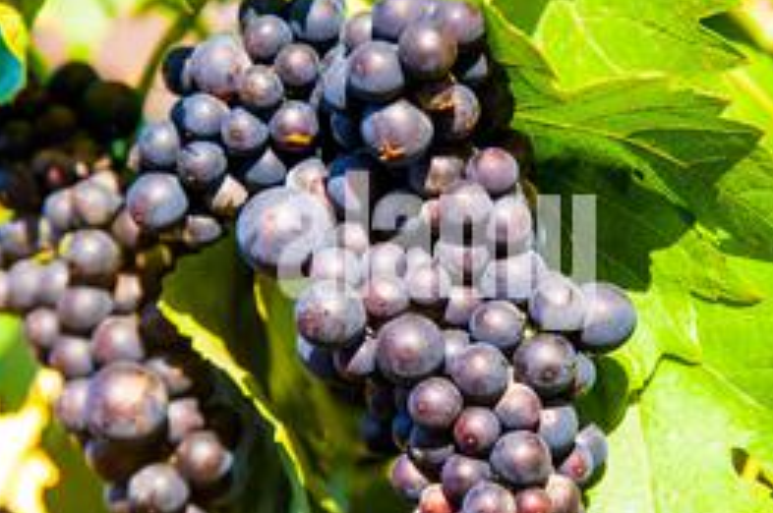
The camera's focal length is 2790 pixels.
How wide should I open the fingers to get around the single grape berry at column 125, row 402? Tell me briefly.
17 millimetres, roughly.
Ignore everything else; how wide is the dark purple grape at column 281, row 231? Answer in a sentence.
It's about 18 millimetres across.
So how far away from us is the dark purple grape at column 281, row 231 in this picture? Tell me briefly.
Maybe 539 millimetres.
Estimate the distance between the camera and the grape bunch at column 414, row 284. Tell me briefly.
Estimated at 527 millimetres.
